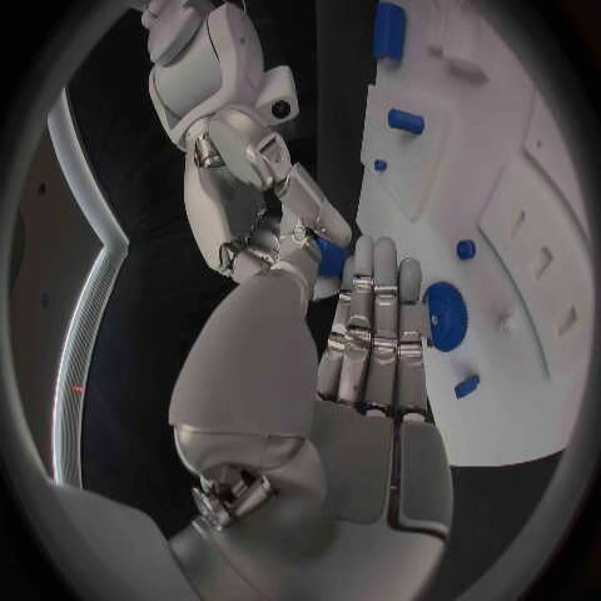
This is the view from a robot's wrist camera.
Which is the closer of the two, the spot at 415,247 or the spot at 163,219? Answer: spot at 415,247
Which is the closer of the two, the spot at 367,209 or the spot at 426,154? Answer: spot at 426,154
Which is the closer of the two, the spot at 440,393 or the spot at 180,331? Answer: spot at 440,393
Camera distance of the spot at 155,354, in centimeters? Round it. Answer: 60
